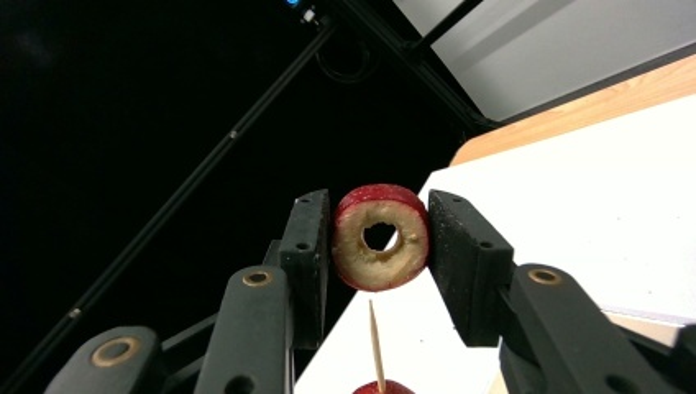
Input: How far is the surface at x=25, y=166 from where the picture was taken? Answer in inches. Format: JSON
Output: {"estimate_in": 39.7}
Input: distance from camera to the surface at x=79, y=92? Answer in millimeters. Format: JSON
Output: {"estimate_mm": 1077}
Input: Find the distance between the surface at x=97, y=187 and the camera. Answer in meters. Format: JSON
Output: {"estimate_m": 1.079}
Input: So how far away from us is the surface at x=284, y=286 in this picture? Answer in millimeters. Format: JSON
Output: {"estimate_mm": 66}
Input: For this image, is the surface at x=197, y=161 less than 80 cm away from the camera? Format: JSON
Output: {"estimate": false}
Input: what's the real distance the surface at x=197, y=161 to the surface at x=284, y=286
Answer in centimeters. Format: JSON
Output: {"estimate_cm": 126.1}
